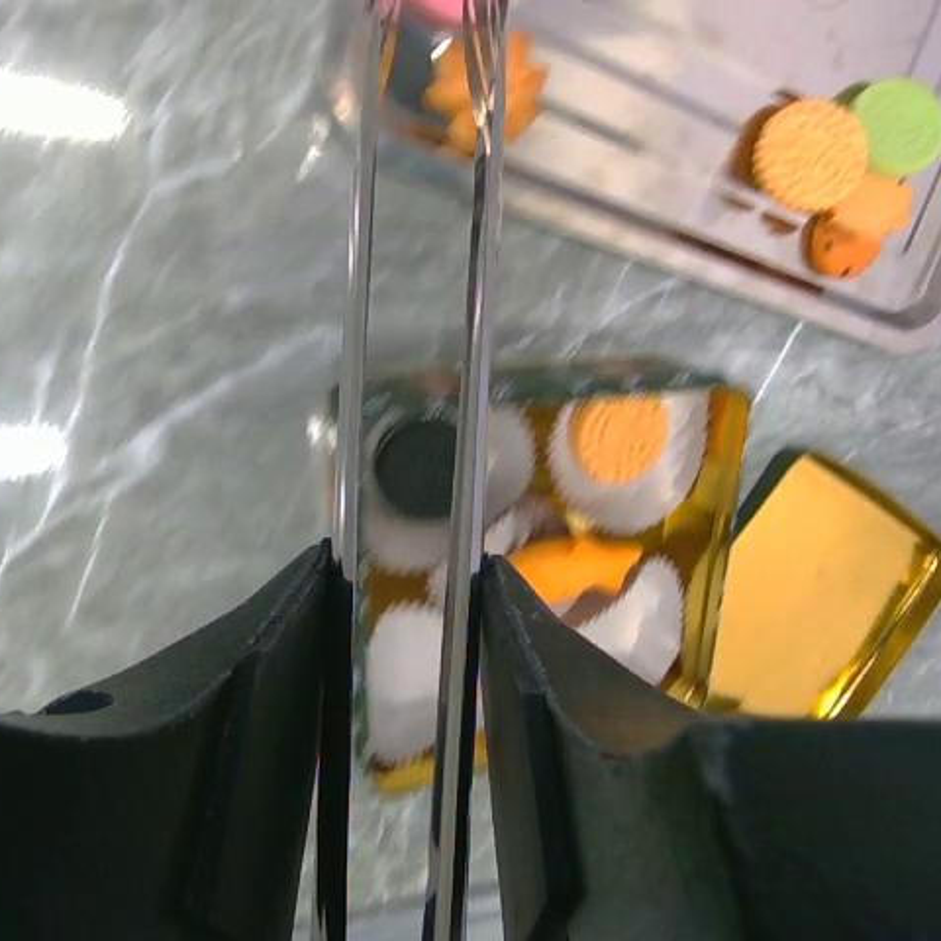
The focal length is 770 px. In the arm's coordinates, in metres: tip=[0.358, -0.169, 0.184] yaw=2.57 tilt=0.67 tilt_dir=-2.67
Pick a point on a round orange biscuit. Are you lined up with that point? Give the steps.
Round orange biscuit: at (808, 165)
Going straight down, the gripper lands at: (266, 391)
Gap right in the image ≈ 0.229 m
Gap up in the image ≈ 0.089 m
Image right, in the arm's axes = (cos(yaw), sin(yaw)) = (cos(2.57), sin(2.57)) = (-0.841, 0.541)
Image up, in the arm's axes = (-sin(yaw), cos(yaw)) = (-0.541, -0.841)
Move = gap right * image right + gap up * image up = 0.229 * (-0.841, 0.541) + 0.089 * (-0.541, -0.841) = (-0.241, 0.049) m
Target = tip + move = (0.358, -0.169) + (-0.241, 0.049) = (0.117, -0.120) m
Length of the move = sqrt((-0.241)^2 + 0.049^2) = 0.246 m
Lined up (within 0.02 m)? 0.246 >= 0.02, so no
